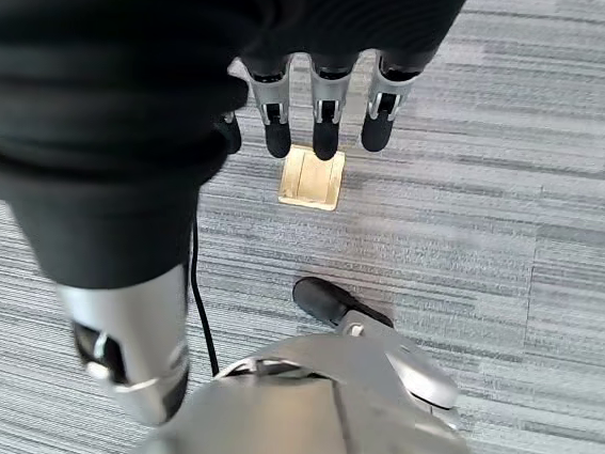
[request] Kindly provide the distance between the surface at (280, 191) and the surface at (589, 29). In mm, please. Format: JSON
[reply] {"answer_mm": 574}
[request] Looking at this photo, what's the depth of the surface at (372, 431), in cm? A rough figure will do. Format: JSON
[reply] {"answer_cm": 11}
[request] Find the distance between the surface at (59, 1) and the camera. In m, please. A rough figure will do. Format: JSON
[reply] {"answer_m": 0.04}
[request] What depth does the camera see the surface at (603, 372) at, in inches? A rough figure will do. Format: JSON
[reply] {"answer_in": 21}
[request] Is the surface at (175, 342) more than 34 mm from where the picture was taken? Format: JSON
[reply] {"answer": true}
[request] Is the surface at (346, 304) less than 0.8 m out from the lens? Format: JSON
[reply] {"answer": true}
